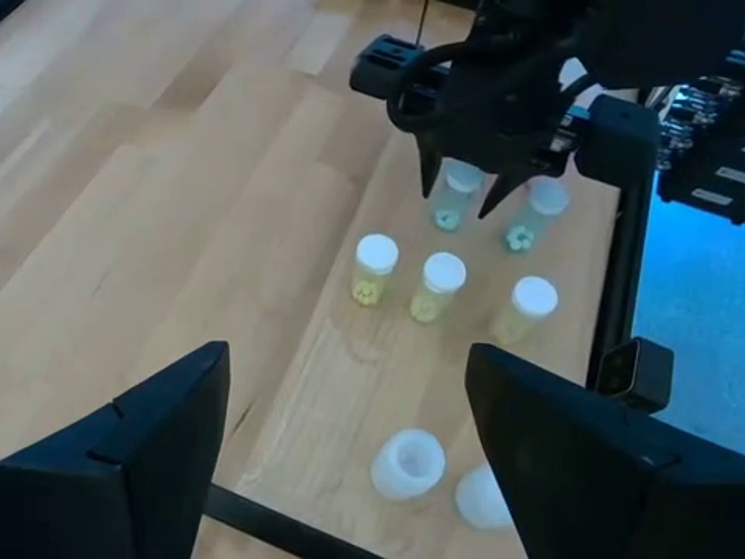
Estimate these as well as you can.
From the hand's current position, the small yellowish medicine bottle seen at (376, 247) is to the right.
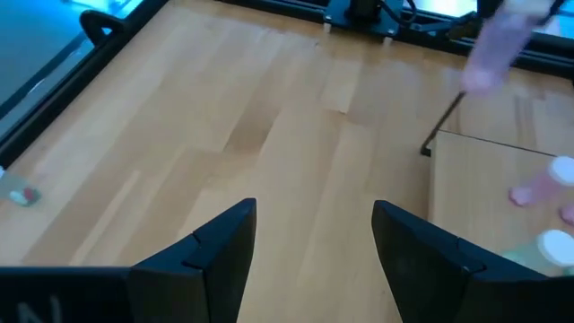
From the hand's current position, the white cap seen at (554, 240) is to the right.
